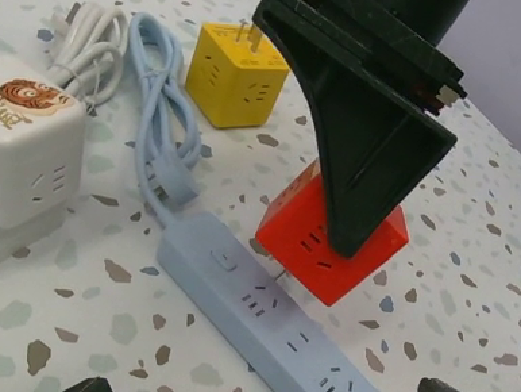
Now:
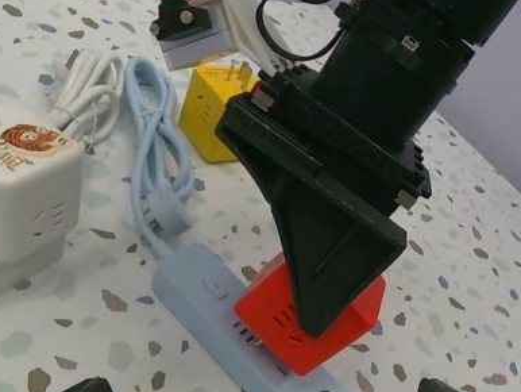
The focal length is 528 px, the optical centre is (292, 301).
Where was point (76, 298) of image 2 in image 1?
[77, 267]
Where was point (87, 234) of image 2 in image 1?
[88, 200]
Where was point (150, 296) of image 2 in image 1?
[155, 267]
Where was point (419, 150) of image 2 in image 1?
moved
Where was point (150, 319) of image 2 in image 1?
[154, 291]
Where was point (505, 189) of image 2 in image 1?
[519, 164]
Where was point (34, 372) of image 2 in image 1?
[34, 344]
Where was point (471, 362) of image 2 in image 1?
[483, 342]
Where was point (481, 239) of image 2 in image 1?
[494, 215]
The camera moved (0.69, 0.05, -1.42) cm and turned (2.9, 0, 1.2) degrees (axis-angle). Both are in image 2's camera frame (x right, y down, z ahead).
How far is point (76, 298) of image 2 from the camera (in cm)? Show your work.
In image 1: (77, 267)
Lens distortion: small
With the camera's turn undone = (77, 267) rotated by (-2.9, 0, -1.2) degrees = (77, 298)
Shift in x = 77 - 76 = 1 px, too small to triangulate
Depth ≈ 33.4 cm
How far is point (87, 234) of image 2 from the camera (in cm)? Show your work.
In image 1: (88, 200)
Lens distortion: small
With the camera's turn undone = (88, 200) rotated by (-2.9, 0, -1.2) degrees = (88, 232)
Shift in y = 232 - 234 = -2 px, too small to triangulate
Depth ≈ 36.7 cm
